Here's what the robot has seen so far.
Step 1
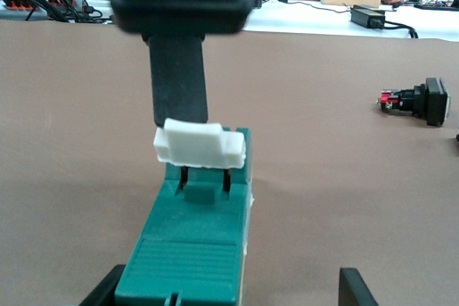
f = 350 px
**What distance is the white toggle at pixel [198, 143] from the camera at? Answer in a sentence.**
That's 143 mm.

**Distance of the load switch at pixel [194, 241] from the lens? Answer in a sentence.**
I'd estimate 141 mm.

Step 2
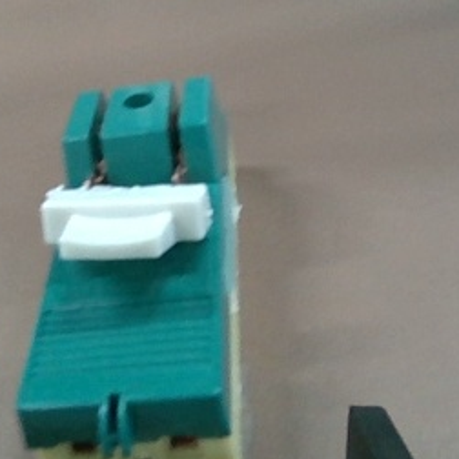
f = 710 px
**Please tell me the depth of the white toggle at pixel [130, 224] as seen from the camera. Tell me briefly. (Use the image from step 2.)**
About 166 mm.

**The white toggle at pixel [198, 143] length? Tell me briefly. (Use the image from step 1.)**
Estimated 39 mm.

